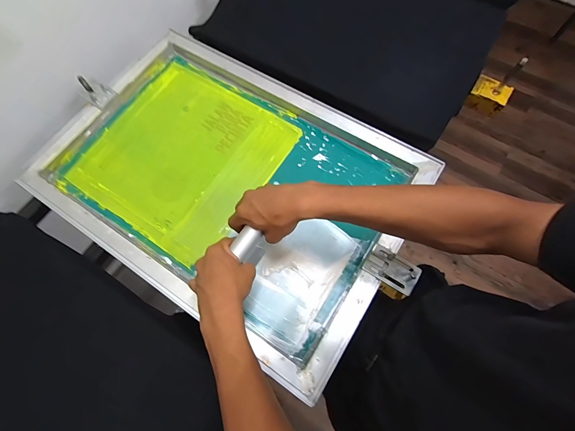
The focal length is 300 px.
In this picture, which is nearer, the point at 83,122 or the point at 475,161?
the point at 83,122

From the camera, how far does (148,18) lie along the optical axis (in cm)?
97.4

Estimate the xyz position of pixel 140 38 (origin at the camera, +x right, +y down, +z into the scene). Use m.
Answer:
(-0.514, -0.614, 0.999)

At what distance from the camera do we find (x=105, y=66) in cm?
98.6

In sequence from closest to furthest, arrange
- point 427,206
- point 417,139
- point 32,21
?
point 427,206, point 417,139, point 32,21

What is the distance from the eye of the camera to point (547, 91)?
1804mm

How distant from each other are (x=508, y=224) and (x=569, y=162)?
179.9 centimetres

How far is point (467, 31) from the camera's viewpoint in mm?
857

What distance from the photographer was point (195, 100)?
63.2 cm

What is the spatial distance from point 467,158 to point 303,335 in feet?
5.07

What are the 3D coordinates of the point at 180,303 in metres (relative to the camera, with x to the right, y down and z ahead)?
(-0.173, 0.141, 0.459)

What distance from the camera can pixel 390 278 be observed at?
48.5 cm

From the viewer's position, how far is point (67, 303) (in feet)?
1.74

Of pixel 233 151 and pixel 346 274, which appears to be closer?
pixel 346 274

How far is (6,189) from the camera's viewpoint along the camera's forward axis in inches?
24.03

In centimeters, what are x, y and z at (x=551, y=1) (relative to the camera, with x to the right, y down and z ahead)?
(158.6, -129.4, 195.1)

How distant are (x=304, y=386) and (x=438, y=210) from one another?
0.30m

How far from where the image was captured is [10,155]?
61.3cm

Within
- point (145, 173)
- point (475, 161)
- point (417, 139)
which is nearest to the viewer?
point (145, 173)

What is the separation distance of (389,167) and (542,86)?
1.86 meters

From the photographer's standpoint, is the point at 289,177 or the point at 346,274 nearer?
the point at 346,274

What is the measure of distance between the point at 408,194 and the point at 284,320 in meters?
0.27

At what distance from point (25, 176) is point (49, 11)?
2.103ft
